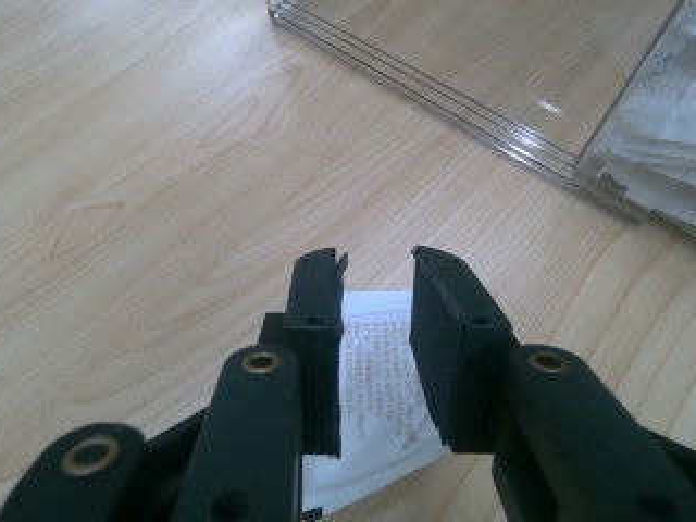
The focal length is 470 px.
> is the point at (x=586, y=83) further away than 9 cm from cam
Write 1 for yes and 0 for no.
1
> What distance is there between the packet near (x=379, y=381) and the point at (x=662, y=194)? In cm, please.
approximately 11.3 cm
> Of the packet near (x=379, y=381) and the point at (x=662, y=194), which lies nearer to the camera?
the packet near (x=379, y=381)
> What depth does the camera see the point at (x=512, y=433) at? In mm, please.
approximately 73 mm
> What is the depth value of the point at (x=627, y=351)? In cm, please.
approximately 15.1 cm
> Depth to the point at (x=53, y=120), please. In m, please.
approximately 0.197 m
